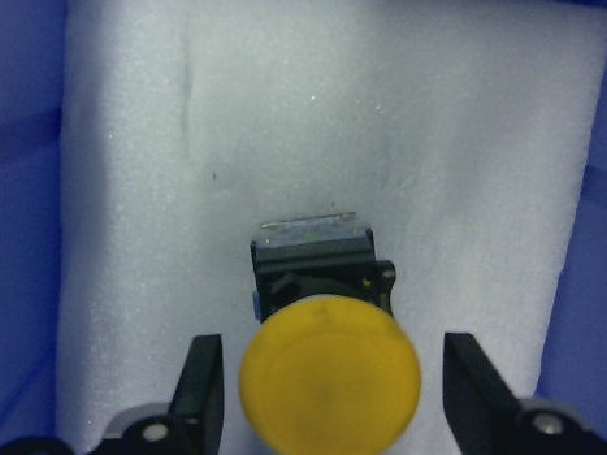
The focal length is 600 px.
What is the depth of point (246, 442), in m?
0.209
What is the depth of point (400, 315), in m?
0.204
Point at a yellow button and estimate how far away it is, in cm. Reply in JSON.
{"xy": [330, 377], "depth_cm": 12.2}
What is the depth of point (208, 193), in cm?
19.5
